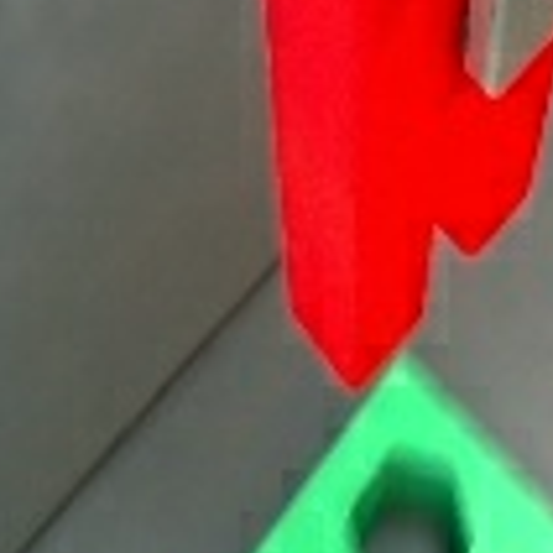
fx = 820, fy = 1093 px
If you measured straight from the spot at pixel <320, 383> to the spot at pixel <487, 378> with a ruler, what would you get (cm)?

Approx. 8.8 centimeters

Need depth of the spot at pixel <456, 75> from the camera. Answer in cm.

Approx. 14.6 centimeters

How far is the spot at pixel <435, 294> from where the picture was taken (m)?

Approx. 0.451 meters

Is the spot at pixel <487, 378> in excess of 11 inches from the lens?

Yes

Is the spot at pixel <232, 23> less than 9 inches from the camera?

No

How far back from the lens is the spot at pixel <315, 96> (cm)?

Approx. 13.8 centimeters

